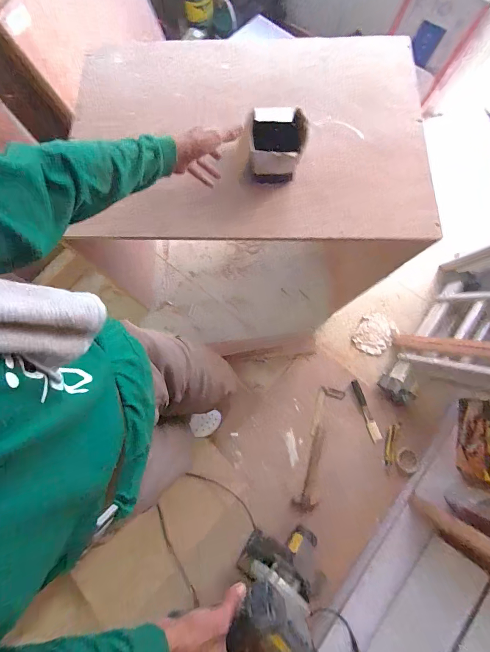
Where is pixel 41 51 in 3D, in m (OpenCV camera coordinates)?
(-0.708, -0.957, 0.993)

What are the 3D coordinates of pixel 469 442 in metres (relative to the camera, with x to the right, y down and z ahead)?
(0.781, 0.393, 1.293)

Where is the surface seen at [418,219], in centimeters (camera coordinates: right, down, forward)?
(39.6, -25.5, 77.5)

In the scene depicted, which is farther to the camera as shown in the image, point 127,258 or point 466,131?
point 466,131

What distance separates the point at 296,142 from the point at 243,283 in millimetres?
952

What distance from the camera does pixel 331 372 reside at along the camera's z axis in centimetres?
151.2

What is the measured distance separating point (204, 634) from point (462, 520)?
3.610 ft

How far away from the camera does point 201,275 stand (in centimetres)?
159.0

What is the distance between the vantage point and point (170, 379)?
0.622 m

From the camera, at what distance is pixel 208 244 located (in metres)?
1.577

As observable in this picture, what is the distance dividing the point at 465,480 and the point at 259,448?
2.422 ft

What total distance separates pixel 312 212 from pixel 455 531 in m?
1.139

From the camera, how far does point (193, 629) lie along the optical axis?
474 mm

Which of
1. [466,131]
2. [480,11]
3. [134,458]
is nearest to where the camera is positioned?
[134,458]

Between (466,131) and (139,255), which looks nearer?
(139,255)

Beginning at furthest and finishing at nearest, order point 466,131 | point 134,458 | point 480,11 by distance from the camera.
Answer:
point 466,131
point 480,11
point 134,458

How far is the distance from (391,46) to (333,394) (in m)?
1.230

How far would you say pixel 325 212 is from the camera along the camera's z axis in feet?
2.441

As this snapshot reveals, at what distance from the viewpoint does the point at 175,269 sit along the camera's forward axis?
1.585 metres

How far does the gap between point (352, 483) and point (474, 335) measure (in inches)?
29.12

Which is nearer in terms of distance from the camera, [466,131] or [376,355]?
[376,355]

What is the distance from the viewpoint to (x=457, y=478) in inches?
52.35

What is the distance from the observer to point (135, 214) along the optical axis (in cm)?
73.5
